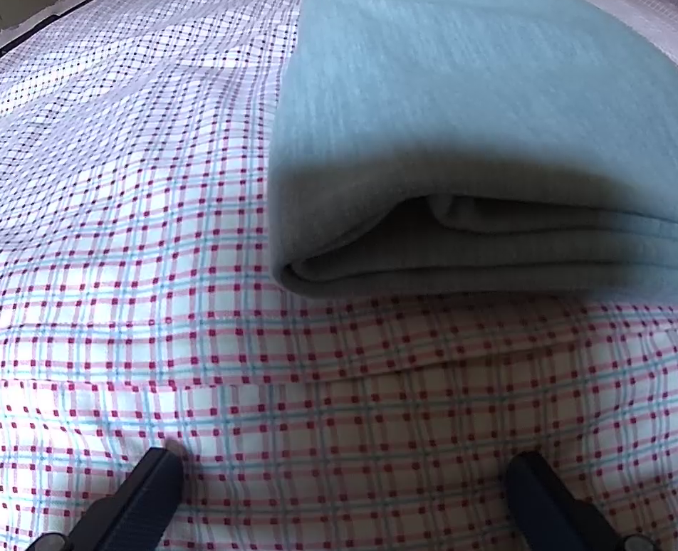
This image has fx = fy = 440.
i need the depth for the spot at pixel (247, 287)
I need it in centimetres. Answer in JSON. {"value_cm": 10.9}
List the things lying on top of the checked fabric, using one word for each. cloth
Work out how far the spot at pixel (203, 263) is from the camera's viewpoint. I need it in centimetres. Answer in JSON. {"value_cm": 11.5}
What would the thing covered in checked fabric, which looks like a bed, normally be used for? sleeping or resting
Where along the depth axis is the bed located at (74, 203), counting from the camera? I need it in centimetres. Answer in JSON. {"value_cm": 13.7}
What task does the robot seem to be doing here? It seems to be folding or handling a piece of fabric.
